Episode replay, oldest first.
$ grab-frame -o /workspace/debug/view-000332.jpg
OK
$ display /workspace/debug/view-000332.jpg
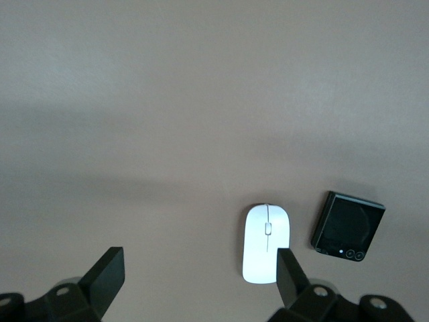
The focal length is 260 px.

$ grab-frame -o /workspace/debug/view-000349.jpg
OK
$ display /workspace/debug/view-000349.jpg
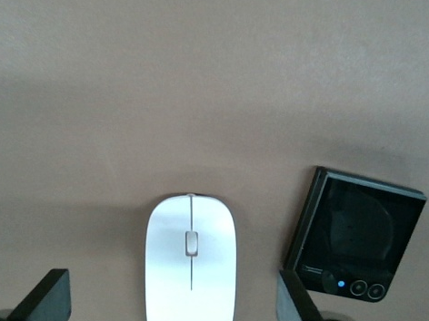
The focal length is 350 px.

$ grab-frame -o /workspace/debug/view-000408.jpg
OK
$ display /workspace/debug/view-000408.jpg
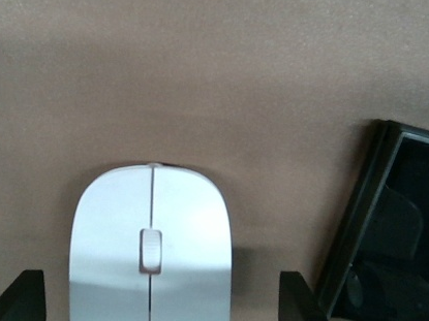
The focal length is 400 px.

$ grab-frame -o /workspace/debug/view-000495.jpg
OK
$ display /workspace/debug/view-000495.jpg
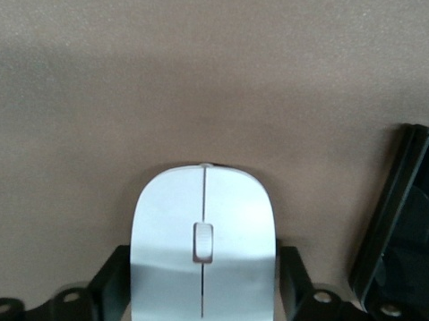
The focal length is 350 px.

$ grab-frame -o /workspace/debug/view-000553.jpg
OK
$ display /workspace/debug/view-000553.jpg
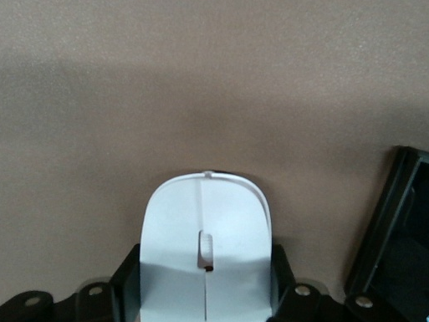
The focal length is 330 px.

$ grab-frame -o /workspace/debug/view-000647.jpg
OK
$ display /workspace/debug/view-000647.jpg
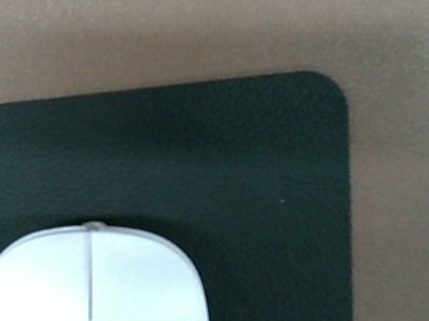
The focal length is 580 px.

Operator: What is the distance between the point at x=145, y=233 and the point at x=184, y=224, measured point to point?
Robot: 2.1 cm
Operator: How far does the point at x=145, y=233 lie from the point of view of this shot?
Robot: 13.4 cm
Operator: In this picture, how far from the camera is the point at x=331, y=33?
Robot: 15.2 cm
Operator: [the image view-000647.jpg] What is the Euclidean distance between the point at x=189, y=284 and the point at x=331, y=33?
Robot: 7.2 cm
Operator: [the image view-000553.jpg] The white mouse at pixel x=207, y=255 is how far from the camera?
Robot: 13.3 cm
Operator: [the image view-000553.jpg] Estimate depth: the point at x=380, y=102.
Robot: 13.7 cm
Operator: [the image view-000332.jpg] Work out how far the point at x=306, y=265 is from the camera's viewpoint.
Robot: 36.1 cm
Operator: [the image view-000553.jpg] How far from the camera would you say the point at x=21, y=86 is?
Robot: 14.0 cm
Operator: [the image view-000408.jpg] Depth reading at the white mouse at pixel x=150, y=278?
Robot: 13.5 cm
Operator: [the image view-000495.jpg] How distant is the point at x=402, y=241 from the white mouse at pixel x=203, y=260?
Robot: 8.3 cm
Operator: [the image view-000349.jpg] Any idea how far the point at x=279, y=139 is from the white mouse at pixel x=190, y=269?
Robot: 10.0 cm
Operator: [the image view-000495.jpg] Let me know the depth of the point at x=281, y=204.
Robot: 14.9 cm
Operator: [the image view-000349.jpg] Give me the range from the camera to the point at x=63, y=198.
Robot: 22.1 cm
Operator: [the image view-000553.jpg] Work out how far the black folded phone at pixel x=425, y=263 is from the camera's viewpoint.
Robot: 14.4 cm
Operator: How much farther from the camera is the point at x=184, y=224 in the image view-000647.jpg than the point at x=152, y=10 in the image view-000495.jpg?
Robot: 2.4 cm
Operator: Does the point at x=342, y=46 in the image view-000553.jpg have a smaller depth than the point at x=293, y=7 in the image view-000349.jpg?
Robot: Yes
